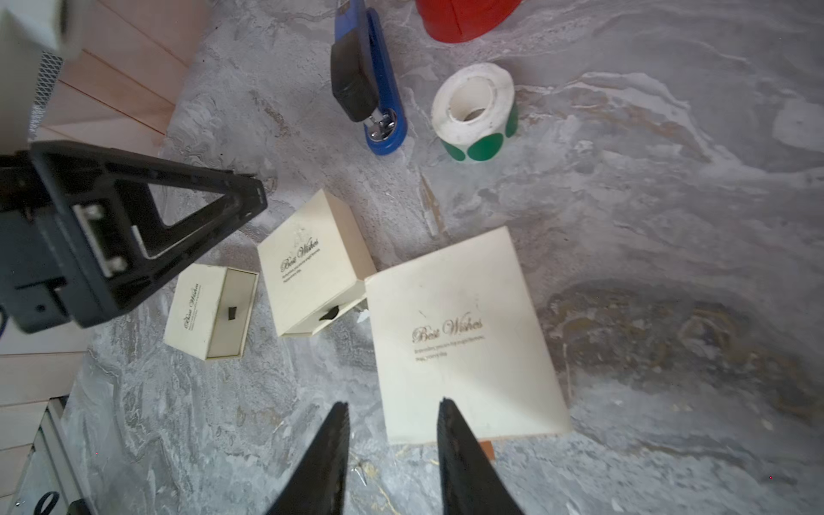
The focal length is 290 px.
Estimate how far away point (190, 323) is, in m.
0.28
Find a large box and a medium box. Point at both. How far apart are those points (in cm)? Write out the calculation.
Large box: at (459, 329), depth ≈ 15.6 cm
Medium box: at (312, 267), depth ≈ 21.6 cm
Offset in the image plane ≈ 10.1 cm
Depth offset = 21.6 - 15.6 = 6.0 cm
Total distance = √(offset in the image plane² + depth offset²) = √(10.1² + 6.0²) = 11.7 cm
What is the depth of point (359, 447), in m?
0.21
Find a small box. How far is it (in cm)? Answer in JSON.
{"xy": [196, 307], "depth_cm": 27.6}
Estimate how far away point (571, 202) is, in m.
0.17
